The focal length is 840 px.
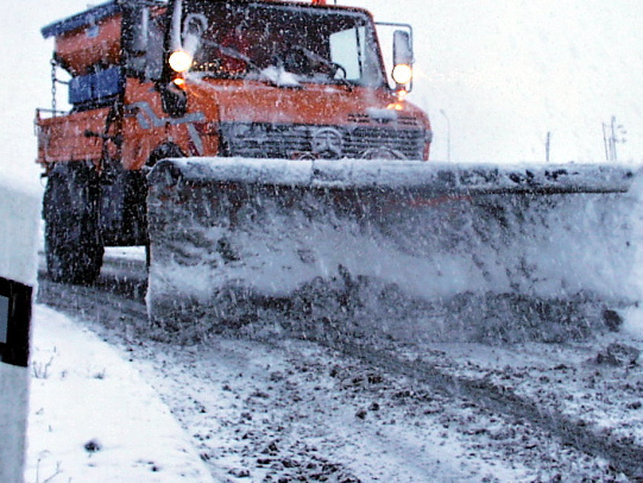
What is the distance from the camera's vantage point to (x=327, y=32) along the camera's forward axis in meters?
6.93

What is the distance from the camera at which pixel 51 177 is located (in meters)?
8.68

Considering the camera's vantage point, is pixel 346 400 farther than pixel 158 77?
No

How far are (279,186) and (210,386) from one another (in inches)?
61.6

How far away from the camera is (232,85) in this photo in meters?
6.13

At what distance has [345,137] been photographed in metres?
6.01

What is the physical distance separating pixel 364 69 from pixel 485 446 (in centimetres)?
448

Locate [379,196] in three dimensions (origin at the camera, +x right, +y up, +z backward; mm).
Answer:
(398, 304, -5695)

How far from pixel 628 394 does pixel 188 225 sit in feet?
9.65

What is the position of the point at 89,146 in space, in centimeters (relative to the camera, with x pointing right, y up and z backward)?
(-214, 88, -786)

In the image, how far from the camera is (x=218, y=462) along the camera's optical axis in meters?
2.95

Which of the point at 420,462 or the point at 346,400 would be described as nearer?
the point at 420,462

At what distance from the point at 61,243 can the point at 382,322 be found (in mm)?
4168

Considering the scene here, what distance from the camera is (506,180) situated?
5.40 meters

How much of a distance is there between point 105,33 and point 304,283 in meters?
3.74

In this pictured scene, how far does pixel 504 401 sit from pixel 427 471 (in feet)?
3.29

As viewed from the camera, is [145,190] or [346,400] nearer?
[346,400]

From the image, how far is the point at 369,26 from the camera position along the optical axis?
282 inches

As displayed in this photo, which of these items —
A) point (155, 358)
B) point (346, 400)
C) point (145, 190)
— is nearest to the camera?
point (346, 400)

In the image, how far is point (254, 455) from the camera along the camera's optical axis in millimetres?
3042

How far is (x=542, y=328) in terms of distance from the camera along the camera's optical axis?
5.55 m

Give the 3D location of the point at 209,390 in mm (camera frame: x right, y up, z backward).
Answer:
(-528, -707, -4008)

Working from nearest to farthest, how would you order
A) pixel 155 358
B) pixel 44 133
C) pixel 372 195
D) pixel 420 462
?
pixel 420 462 < pixel 155 358 < pixel 372 195 < pixel 44 133
